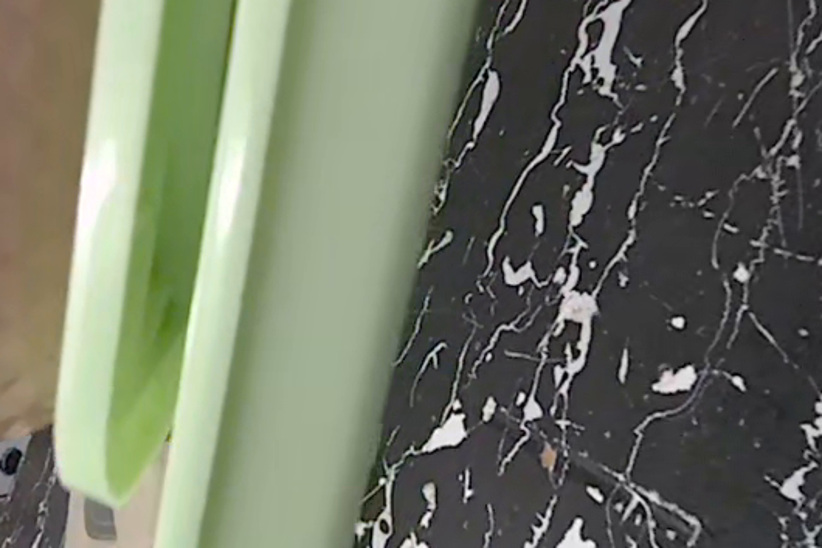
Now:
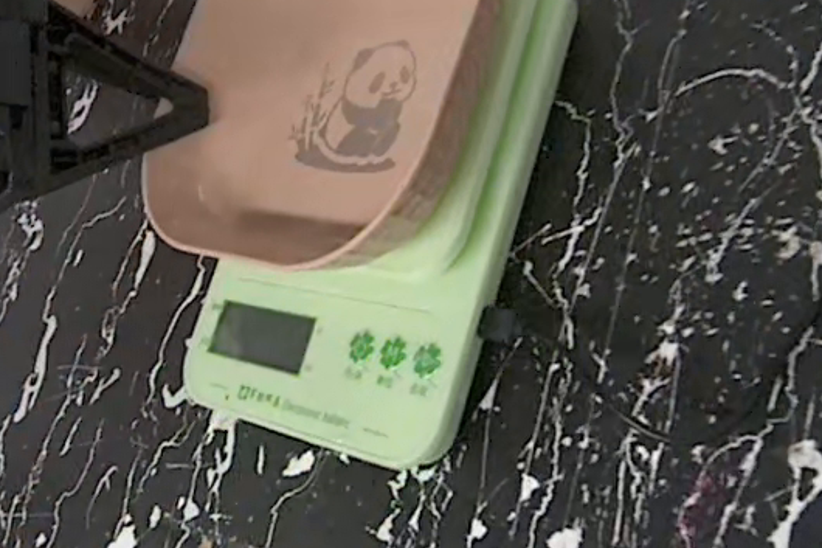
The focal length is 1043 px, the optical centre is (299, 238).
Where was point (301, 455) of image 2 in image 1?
[679, 370]
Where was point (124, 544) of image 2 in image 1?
[452, 432]
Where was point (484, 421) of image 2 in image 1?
out of view
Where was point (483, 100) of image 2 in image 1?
moved
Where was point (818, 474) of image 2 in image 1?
out of view
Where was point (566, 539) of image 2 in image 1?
out of view
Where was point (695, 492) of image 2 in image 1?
out of view
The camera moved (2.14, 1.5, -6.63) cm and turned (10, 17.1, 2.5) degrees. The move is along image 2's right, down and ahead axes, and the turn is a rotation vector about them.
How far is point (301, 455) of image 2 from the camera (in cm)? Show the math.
Match in image 1: (679, 370)
Lens distortion: small, but non-square pixels can throw off triangulation
Depth ≈ 40.1 cm
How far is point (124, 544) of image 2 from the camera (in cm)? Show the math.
Match in image 1: (452, 432)
Lens distortion: small, but non-square pixels can throw off triangulation
Depth ≈ 44.7 cm
